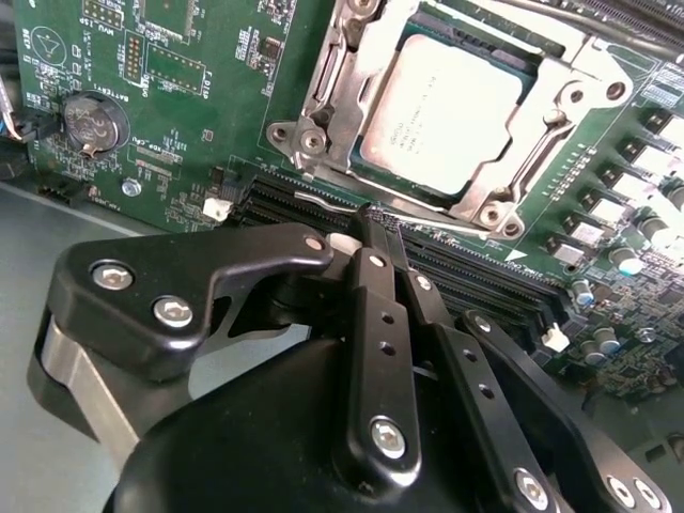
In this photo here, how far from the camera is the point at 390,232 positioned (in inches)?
5.86

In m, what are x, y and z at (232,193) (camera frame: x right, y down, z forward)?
(-0.038, -0.020, 0.147)

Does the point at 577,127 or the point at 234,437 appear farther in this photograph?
the point at 577,127

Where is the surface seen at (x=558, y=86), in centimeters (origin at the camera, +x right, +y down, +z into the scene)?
(6.5, -5.0, 12.5)

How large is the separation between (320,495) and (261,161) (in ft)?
0.41

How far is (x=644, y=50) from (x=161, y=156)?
165 mm

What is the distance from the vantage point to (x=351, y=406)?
0.07 metres

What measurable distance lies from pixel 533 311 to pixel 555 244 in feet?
0.11

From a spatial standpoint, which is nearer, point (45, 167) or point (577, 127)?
point (577, 127)

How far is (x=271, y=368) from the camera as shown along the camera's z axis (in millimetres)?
78

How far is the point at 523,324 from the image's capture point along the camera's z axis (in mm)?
184

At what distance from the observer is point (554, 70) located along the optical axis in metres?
0.12

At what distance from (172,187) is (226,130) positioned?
0.04 m

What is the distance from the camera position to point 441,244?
0.17m

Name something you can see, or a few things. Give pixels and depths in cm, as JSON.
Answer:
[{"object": "coin battery", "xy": [91, 119], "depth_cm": 15.2}, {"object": "silver cpu cover", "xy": [561, 90], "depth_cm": 12.6}]

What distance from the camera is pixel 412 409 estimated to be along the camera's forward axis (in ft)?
0.24

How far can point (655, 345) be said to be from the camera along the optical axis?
0.617ft

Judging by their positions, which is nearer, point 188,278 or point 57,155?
point 188,278
